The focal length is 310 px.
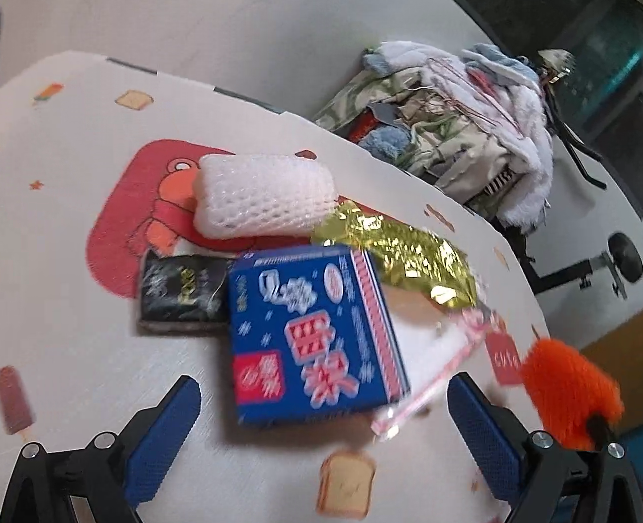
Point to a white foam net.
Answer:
(264,196)

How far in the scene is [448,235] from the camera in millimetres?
439

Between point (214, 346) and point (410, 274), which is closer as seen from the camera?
point (214, 346)

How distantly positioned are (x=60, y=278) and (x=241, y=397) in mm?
134

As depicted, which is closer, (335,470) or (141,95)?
(335,470)

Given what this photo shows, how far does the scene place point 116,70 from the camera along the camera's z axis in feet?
0.917

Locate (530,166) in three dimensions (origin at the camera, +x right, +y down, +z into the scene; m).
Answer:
(0.553, -0.266, 0.654)

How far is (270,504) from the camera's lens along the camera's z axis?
12.6 centimetres

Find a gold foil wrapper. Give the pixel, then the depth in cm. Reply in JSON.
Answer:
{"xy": [399, 256], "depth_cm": 22.0}

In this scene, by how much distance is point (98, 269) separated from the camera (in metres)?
0.154

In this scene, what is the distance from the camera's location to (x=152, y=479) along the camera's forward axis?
61 millimetres

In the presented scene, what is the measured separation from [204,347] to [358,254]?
10.4 cm

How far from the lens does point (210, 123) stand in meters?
0.305

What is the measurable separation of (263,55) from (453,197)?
75.7 cm

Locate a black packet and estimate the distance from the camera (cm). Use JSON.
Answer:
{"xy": [185, 291], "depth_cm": 15.9}

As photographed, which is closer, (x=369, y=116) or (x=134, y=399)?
(x=134, y=399)

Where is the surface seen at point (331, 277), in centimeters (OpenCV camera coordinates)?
(0.5, 0.9, 16.0)

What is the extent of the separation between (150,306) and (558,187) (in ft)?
5.279

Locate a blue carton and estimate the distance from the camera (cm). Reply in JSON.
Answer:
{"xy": [314, 331], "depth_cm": 14.3}

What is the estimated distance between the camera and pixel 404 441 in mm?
191

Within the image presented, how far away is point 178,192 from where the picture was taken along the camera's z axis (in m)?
0.224
